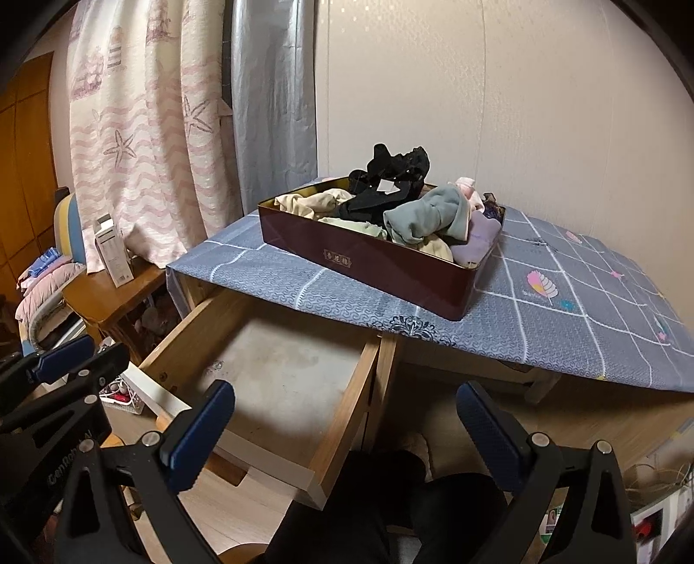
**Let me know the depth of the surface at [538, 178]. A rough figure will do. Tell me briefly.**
The camera is 493 mm from the surface at [538, 178].

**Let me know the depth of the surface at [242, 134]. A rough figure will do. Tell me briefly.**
The camera is 563 mm from the surface at [242, 134].

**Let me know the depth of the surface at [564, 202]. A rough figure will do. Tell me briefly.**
The camera is 493 mm from the surface at [564, 202].

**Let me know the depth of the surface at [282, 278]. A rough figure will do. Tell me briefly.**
The camera is 259 mm from the surface at [282, 278].

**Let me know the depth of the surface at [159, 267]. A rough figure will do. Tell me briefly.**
The camera is 690 mm from the surface at [159, 267].

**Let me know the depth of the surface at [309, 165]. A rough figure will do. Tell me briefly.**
The camera is 673 mm from the surface at [309, 165].

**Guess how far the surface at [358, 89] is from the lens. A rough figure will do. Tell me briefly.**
Depth: 516 mm.

